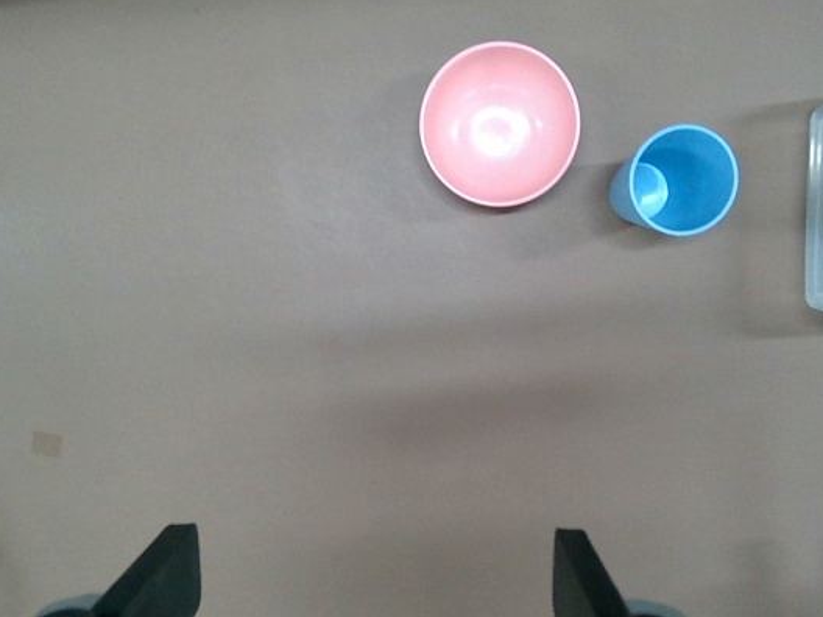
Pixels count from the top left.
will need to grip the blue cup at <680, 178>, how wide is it 8.8 cm
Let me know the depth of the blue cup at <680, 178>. 53.3 cm
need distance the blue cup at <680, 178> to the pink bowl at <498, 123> 16.9 cm
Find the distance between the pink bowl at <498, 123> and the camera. 54.8 cm
